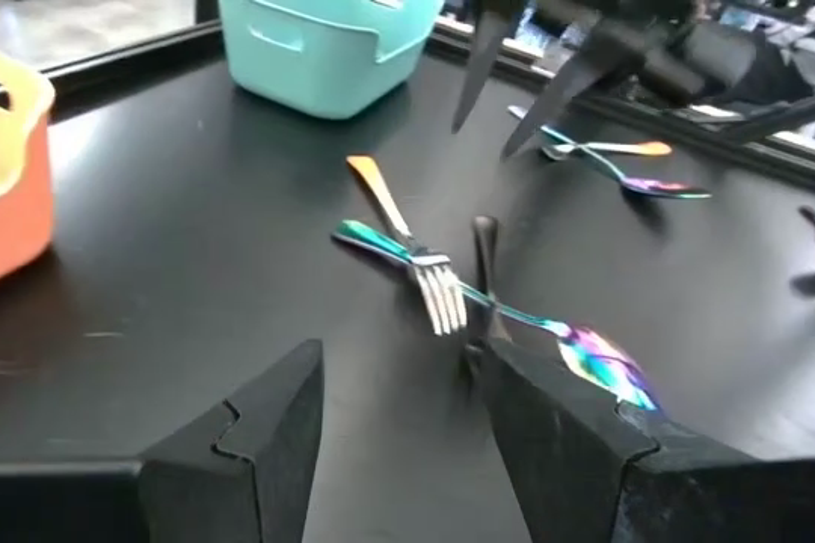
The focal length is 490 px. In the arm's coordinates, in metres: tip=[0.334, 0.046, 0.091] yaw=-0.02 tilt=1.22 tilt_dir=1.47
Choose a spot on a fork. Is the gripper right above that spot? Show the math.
Fork: at (433, 273)
Where the gripper would land: (334, 531)
Offset right in the image ≈ 0.051 m
Offset up in the image ≈ 0.143 m
Image right, in the arm's axes = (cos(yaw), sin(yaw)) = (cos(-0.02), sin(-0.02)) = (1.000, -0.020)
Image up, in the arm's axes = (-sin(yaw), cos(yaw)) = (0.020, 1.000)
Move = offset right · image right + offset up · image up = 0.051 · (1.000, -0.020) + 0.143 · (0.020, 1.000) = (0.054, 0.142) m
New position = tip + move = (0.334, 0.046) + (0.054, 0.142) = (0.388, 0.188) m
Distance to move = √(0.054² + 0.142²) = 0.152 m
Lined up (within 0.02 m)? 0.152 ≥ 0.02, so no
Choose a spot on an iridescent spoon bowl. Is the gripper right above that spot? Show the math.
Iridescent spoon bowl: at (598, 361)
Where the gripper would land: (334, 531)
Offset right in the image ≈ 0.122 m
Offset up in the image ≈ 0.079 m
Image right, in the arm's axes = (cos(yaw), sin(yaw)) = (cos(-0.02), sin(-0.02)) = (1.000, -0.020)
Image up, in the arm's axes = (-sin(yaw), cos(yaw)) = (0.020, 1.000)
Move = offset right · image right + offset up · image up = 0.122 · (1.000, -0.020) + 0.079 · (0.020, 1.000) = (0.124, 0.077) m
New position = tip + move = (0.334, 0.046) + (0.124, 0.077) = (0.458, 0.123) m
Distance to move = √(0.124² + 0.077²) = 0.146 m
Lined up (within 0.02 m)? 0.146 ≥ 0.02, so no
